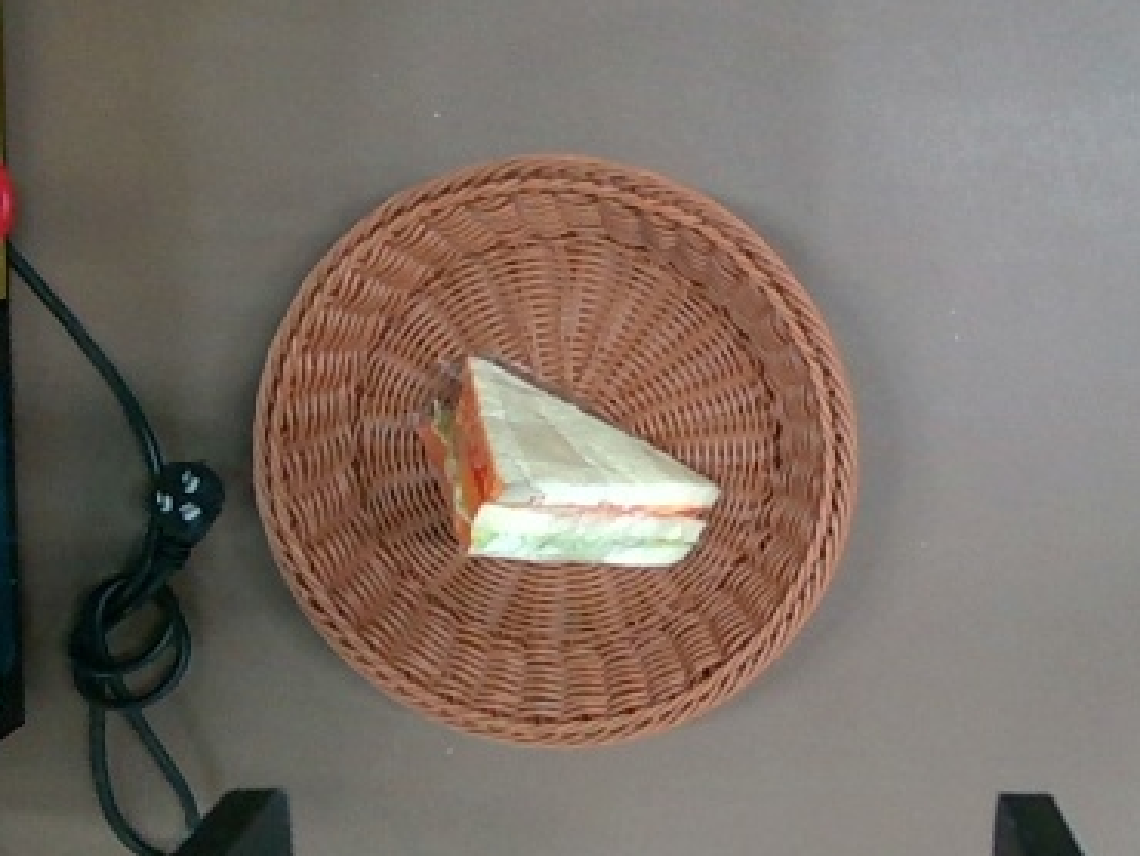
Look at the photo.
the sandwich at (574, 488) longest dimension - 14 centimetres.
the round reddish-brown wicker basket at (553, 706) est. width - 29 centimetres.
shallower of the sandwich at (574, 488) and the round reddish-brown wicker basket at (553, 706) - The sandwich.
